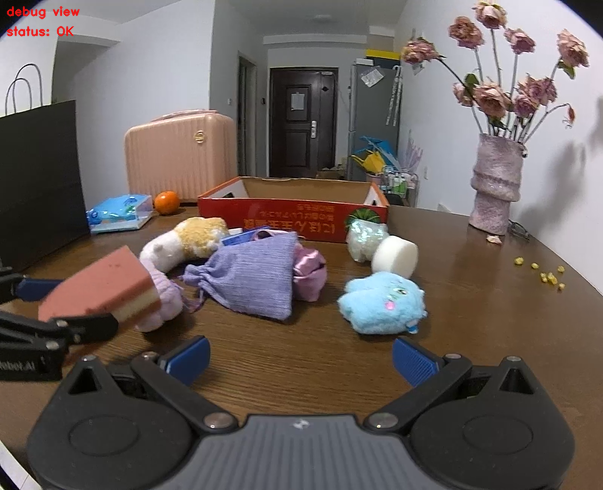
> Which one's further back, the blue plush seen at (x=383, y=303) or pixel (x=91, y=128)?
pixel (x=91, y=128)
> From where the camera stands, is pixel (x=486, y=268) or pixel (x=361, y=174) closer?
pixel (x=486, y=268)
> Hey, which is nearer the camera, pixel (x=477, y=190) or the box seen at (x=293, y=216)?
box seen at (x=293, y=216)
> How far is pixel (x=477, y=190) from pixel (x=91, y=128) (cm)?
411.7
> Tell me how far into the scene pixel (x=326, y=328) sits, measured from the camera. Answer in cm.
27.5
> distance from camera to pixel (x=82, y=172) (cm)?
283.4
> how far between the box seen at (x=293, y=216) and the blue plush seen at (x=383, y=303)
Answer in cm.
24.8
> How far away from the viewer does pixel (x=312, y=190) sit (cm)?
64.7
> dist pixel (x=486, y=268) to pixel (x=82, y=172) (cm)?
439.3
